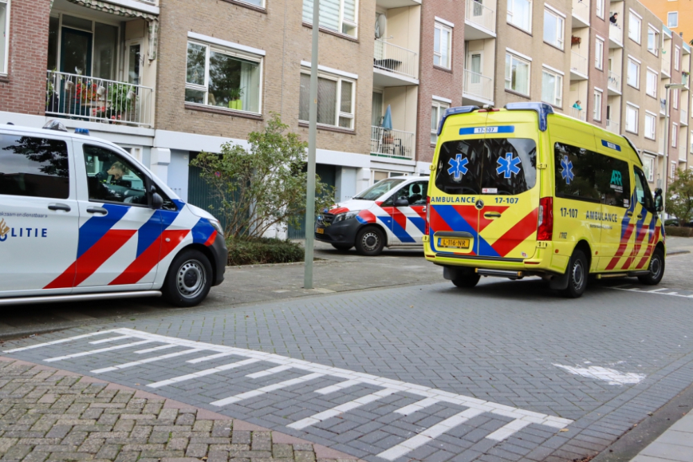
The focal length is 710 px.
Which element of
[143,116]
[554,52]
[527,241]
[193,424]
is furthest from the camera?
[554,52]

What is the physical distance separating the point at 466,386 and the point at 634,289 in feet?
29.9

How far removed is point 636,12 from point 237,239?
4241 cm

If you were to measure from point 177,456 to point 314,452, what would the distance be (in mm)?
757

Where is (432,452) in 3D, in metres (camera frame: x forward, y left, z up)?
(4.12, -0.50, -1.28)

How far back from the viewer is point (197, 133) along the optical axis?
18.9 m

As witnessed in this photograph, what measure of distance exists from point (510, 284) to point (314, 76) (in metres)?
5.31

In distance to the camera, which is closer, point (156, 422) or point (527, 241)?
point (156, 422)

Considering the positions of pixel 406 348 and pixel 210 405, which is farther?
pixel 406 348

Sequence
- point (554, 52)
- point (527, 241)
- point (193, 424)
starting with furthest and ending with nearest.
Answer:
point (554, 52), point (527, 241), point (193, 424)

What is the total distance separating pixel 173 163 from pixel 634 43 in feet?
129

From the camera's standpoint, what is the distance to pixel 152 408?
4.73 m

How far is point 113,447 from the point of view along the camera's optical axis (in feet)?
13.2

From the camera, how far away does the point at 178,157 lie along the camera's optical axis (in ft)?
61.4

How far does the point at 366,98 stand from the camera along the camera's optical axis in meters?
24.4

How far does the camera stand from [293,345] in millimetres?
6891

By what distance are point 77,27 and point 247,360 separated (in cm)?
1461

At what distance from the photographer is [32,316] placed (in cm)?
799

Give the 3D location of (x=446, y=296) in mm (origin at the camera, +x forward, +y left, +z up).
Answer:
(11008, -1543, -1015)

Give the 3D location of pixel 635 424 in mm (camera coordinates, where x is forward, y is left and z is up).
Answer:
(4832, -1952, -1313)

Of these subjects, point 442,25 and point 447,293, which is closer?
point 447,293

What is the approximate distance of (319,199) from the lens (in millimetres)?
14672

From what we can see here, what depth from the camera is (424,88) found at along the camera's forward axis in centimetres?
2711
